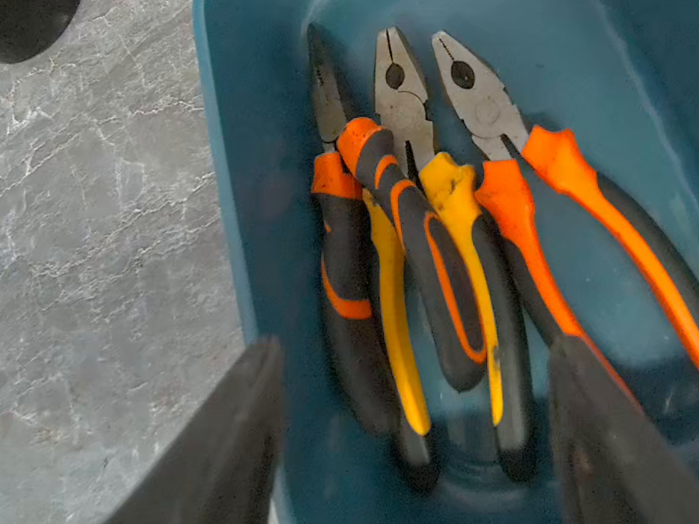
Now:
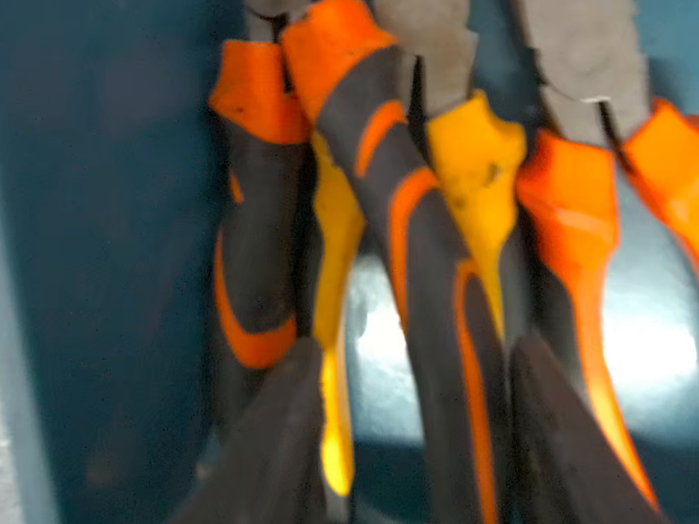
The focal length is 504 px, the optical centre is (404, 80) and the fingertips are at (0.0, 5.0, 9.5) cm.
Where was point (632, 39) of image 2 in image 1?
[507, 99]
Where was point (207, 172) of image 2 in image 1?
[314, 233]
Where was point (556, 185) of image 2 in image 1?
[489, 183]
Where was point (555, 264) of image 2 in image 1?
[505, 231]
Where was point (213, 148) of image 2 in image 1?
[317, 222]
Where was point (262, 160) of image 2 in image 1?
[337, 206]
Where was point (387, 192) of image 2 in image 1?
[388, 191]
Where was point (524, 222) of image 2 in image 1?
[485, 215]
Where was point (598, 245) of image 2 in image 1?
[519, 209]
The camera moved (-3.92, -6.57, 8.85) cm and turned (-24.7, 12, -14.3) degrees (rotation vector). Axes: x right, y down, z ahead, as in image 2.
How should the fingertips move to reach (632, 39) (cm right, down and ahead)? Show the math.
Same point in image 1: (507, 99)
Lens distortion: small
Corrected for the turn = (507, 99) rotated by (24.7, -12, 14.3) degrees = (423, -112)
Disparity in x = 423 - 632 = -209 px
Pixels from centre = 423 - 404 = 19 px
Depth = (focal length · move right - pixels from centre · move ahead) / disparity = (504 · (-3.92) - 19 · 8.85) / (-209) = (-1975.68 - 168.15) / (-209) = -2143.83 / (-209) = 10.3 cm
Right of the camera = (x - centre x) · depth / focal length = (632 - 404) · 10.3 / 504 = 4.7 cm
Down from the camera = (y - centre y) · depth / focal length = (39 - 80) · 10.3 / 504 = -0.8 cm
Offset = (right, down, depth) - fingertips = (4.7, -0.8, 10.3) - (0.0, 5.0, 9.5) = (4.7, -5.8, 0.8) cm
Between the fingers? no
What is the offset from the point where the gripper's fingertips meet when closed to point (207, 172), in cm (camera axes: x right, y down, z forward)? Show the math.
Same point in image 1: (314, 233)
Lens distortion: small
Corrected for the turn = (314, 233) rotated by (24.7, -12, 14.3) degrees = (193, -27)
Disparity in y = -27 - 172 = -199 px
Pixels from centre = -27 - 80 = -107 px
Depth = (focal length · move down - pixels from centre · move ahead) / disparity = (504 · (-6.57) - (-107) · 8.85) / (-199) = (-3311.28 - (-946.95)) / (-199) = -2364.33 / (-199) = 11.9 cm
Right of the camera ≈ -4.7 cm
Down from the camera ≈ 2.0 cm
Offset = (right, down, depth) - fingertips = (-4.7, 2.0, 11.9) - (0.0, 5.0, 9.5) = (-4.7, -3.0, 2.4) cm
Between the fingers? no
